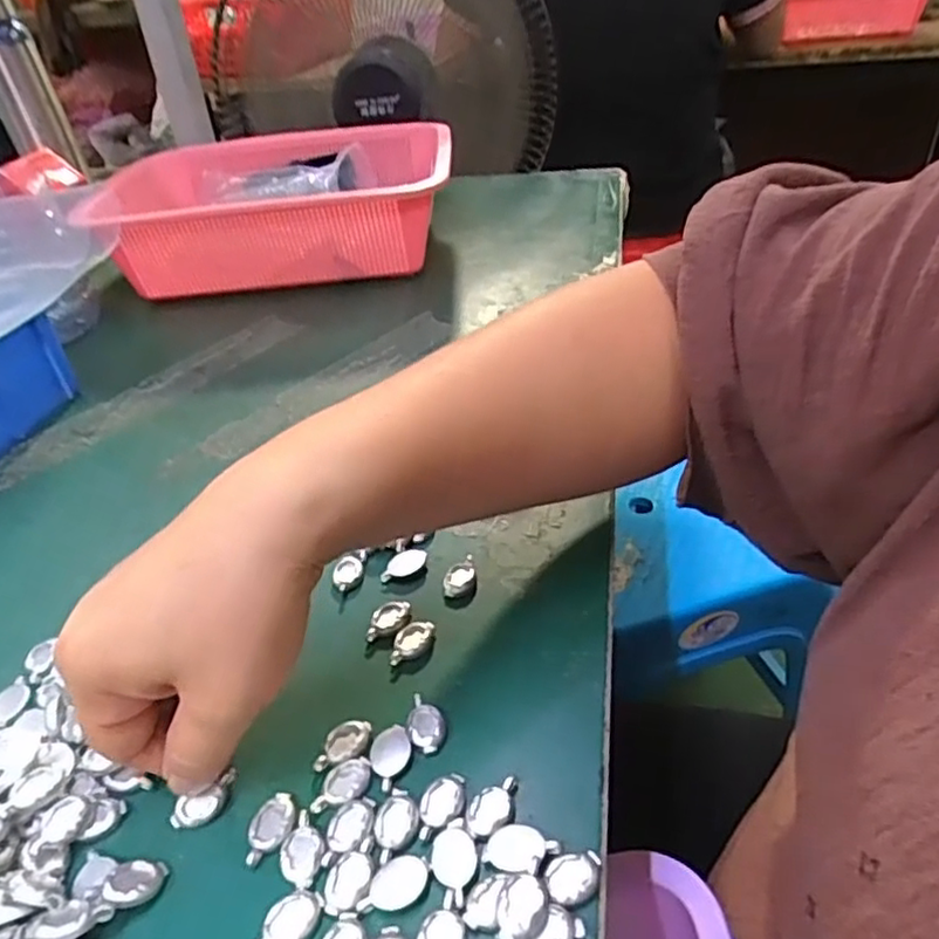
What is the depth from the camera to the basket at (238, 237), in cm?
64.9
